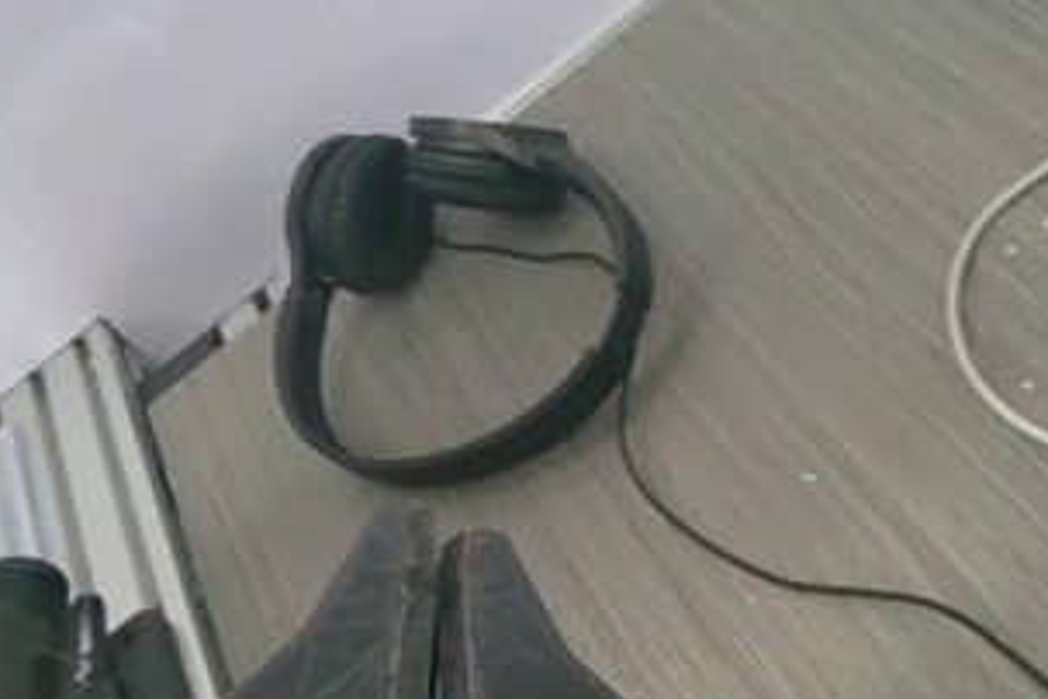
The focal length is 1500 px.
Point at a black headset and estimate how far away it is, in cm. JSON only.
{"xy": [468, 167], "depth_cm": 59.6}
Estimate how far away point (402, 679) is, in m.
0.100
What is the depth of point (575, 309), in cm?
59.0
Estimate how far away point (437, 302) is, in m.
0.641
